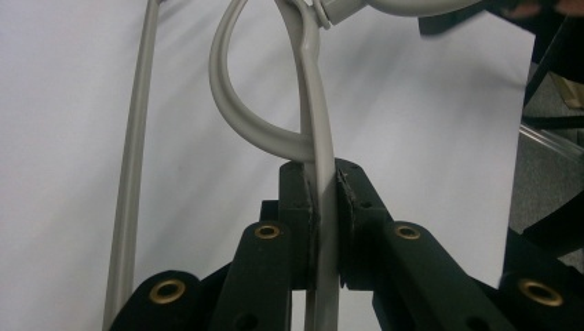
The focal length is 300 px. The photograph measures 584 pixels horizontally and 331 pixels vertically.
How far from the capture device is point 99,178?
0.700ft

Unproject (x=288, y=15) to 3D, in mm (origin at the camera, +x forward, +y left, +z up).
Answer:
(137, 2, 69)

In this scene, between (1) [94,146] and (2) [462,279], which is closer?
(2) [462,279]

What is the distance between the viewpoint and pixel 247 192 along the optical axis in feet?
0.749

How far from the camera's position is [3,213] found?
0.192 m

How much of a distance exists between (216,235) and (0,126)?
0.587 ft

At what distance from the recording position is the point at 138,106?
243 mm

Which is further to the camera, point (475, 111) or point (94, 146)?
point (475, 111)

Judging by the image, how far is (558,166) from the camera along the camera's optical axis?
1.215 meters

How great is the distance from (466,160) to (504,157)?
0.045 metres

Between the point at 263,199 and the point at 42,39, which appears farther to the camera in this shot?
the point at 42,39

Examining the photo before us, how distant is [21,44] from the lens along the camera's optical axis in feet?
0.828

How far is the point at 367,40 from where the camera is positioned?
0.331 m

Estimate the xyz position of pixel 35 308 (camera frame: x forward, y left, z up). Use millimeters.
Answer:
(173, 150, -83)

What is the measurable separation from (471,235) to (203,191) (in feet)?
0.719

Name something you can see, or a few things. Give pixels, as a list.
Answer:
- hanger (316, 117)

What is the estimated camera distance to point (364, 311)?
0.670 ft

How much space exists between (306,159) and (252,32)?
250mm
